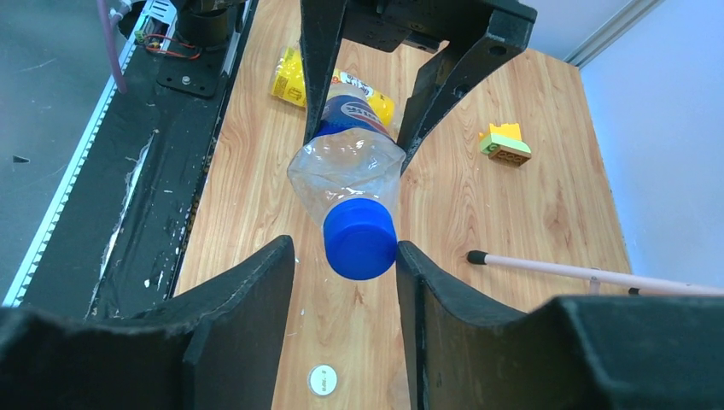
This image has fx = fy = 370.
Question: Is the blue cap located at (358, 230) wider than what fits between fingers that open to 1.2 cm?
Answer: Yes.

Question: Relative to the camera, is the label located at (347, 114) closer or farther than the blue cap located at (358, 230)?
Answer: Farther.

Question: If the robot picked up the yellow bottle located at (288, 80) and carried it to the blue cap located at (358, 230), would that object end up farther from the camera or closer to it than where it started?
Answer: Closer.

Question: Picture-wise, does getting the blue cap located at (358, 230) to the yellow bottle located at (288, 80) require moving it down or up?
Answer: Up.

